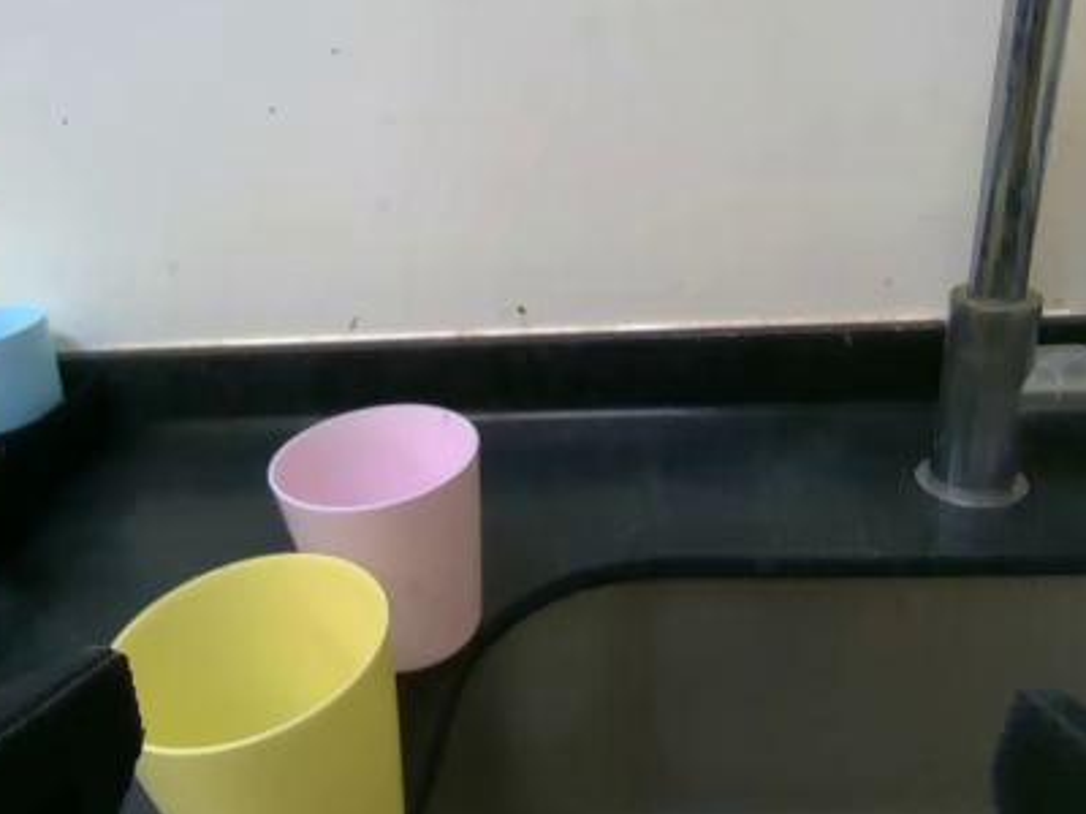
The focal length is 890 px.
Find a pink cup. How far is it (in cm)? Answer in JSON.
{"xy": [373, 476], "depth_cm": 35.1}
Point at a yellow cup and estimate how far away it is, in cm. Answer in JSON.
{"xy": [259, 655], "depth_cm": 26.8}
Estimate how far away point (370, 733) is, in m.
0.232
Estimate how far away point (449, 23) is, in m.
0.438
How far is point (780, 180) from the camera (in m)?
0.458
